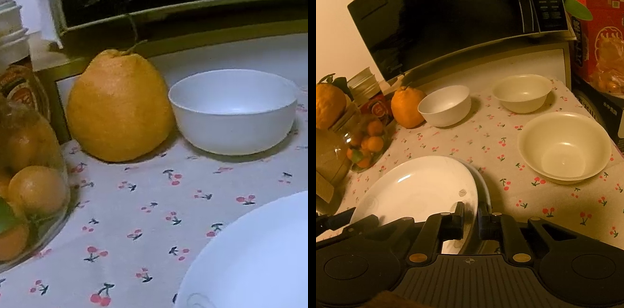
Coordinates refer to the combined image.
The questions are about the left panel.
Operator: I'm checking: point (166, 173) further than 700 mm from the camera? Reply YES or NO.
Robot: NO
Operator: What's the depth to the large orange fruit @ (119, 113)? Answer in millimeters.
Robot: 347 mm
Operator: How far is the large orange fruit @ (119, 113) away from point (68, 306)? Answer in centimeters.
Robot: 16.6 cm
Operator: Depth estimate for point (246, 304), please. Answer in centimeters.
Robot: 17.5 cm
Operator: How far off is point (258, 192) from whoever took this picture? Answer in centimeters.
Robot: 30.7 cm
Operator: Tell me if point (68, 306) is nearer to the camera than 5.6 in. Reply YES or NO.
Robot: NO
